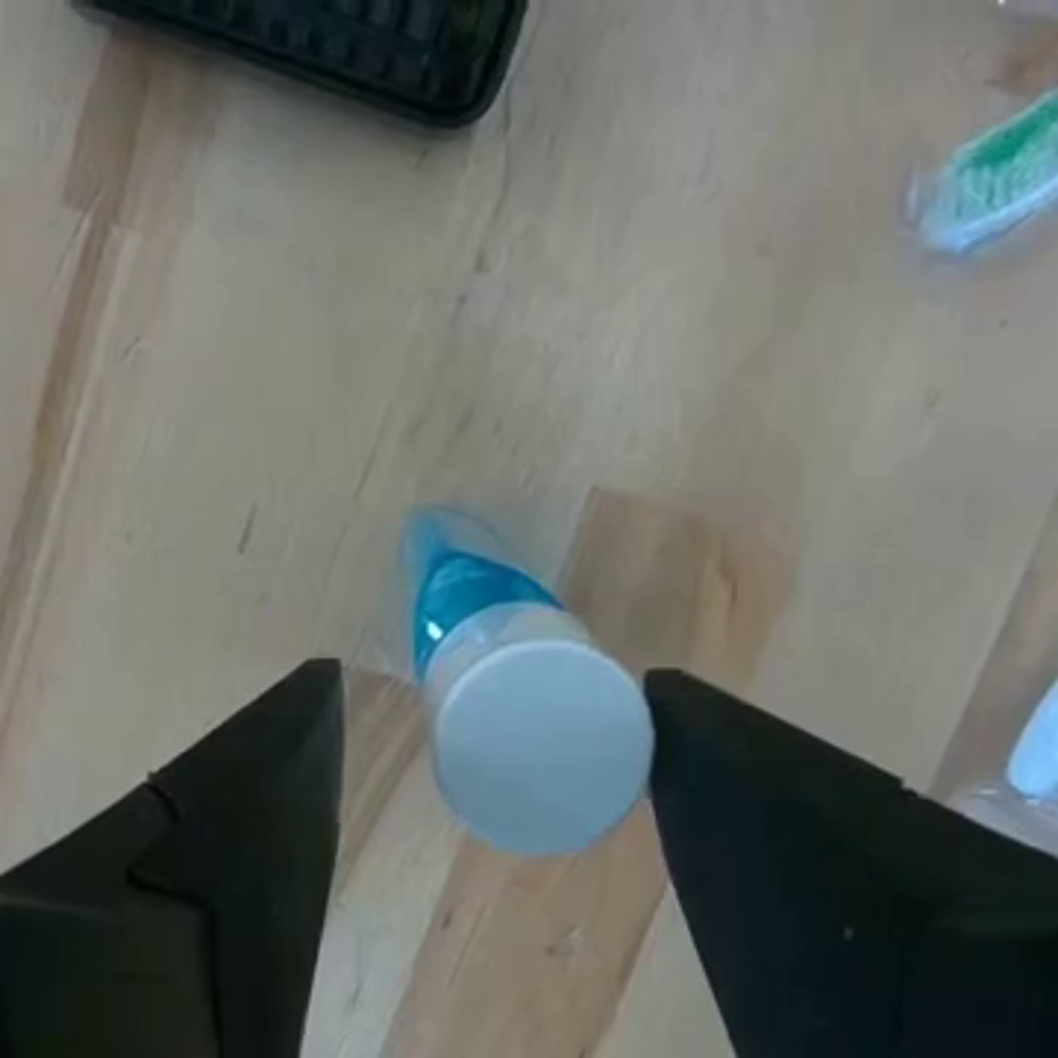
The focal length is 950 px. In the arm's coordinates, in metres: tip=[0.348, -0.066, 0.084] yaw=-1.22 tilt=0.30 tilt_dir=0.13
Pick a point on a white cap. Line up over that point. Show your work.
White cap: at (539, 706)
Going straight down, the gripper lands at: (496, 705)
Offset right in the image ≈ 0.000 m
Offset up in the image ≈ 0.004 m
Image right, in the arm's axes = (cos(yaw), sin(yaw)) = (cos(-1.22), sin(-1.22)) = (0.344, -0.939)
Image up, in the arm's axes = (-sin(yaw), cos(yaw)) = (0.939, 0.344)
Move = offset right · image right + offset up · image up = 0.000 · (0.344, -0.939) + 0.004 · (0.939, 0.344) = (0.004, 0.001) m
New position = tip + move = (0.348, -0.066) + (0.004, 0.001) = (0.352, -0.065) m
Distance to move = √(0.004² + 0.001²) = 0.004 m
Lined up before the move (within 0.02 m)? 0.004 < 0.02, so yes
